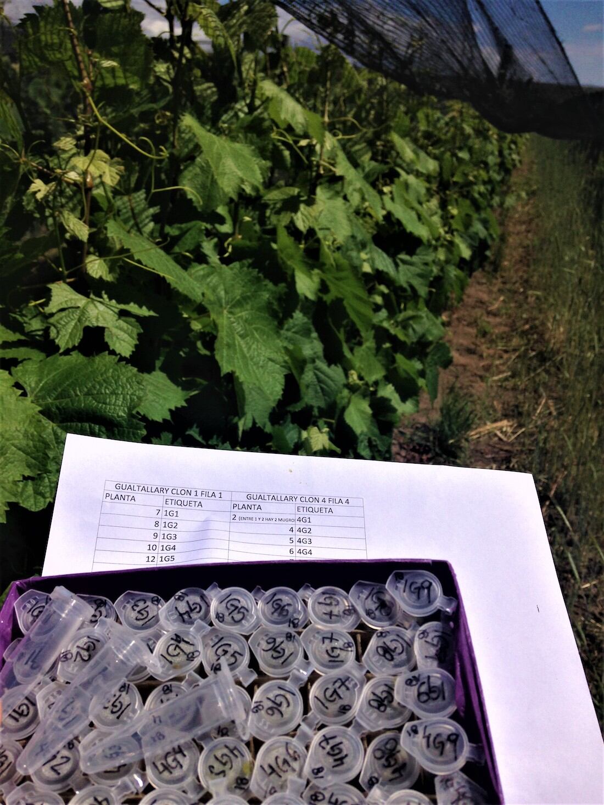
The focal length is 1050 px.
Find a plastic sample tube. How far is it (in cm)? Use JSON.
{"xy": [170, 724], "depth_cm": 23.3}
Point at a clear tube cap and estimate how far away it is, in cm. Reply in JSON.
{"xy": [440, 744], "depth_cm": 23.4}
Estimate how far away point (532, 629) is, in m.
0.266
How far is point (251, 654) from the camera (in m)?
0.248
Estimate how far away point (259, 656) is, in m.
0.245
